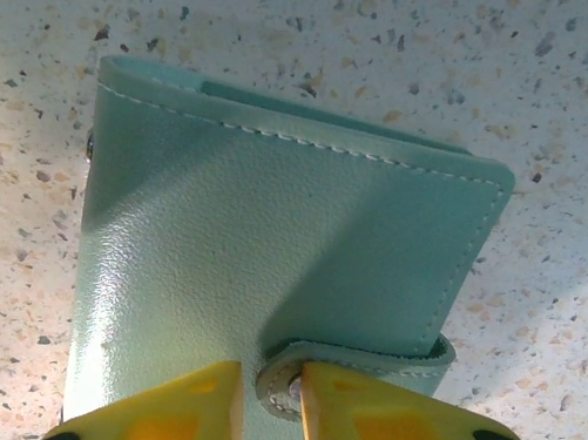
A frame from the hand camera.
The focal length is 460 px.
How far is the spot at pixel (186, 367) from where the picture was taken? 9.0cm
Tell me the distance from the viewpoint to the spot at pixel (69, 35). 8.1cm
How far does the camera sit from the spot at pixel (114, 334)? 8.6cm
